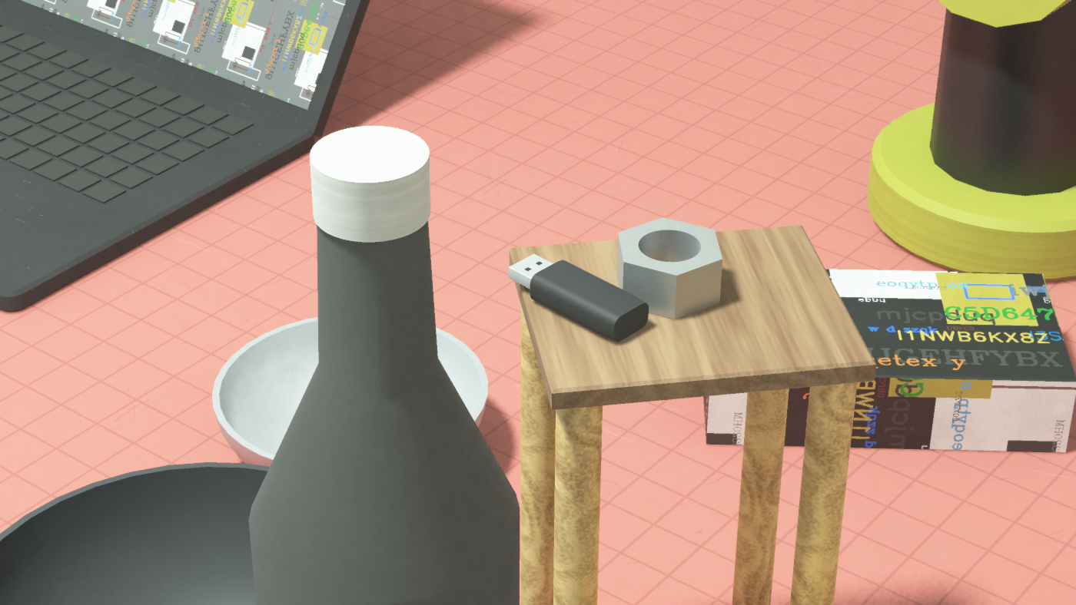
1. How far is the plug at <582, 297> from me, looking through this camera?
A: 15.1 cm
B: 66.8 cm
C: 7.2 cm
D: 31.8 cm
B
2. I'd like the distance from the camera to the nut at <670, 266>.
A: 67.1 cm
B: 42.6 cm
A
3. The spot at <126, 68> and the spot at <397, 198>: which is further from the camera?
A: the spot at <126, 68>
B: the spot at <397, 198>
A
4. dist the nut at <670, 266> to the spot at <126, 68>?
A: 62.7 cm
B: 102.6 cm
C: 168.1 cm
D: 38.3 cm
A
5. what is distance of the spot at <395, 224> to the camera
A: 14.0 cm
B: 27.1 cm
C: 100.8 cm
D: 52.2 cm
D
